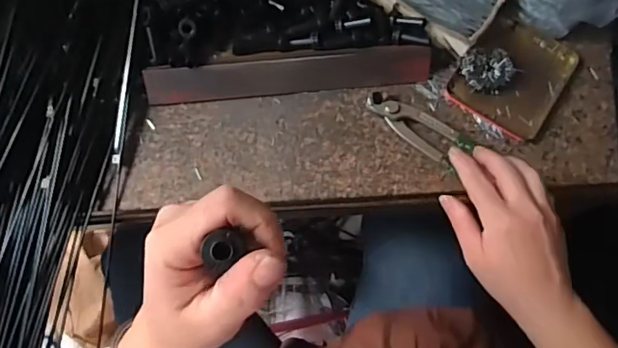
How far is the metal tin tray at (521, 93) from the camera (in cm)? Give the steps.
Edge pixels: (537, 32), (485, 121)
Real span ≈ 10.5 cm
Span in pixels = √((537 - 485)² + (121 - 32)²) = 103 px
Focal length ≈ 500 px
Distance from the camera = focal length · real span / span in pixels = 500 · 10.5 / 103 = 51.0 cm
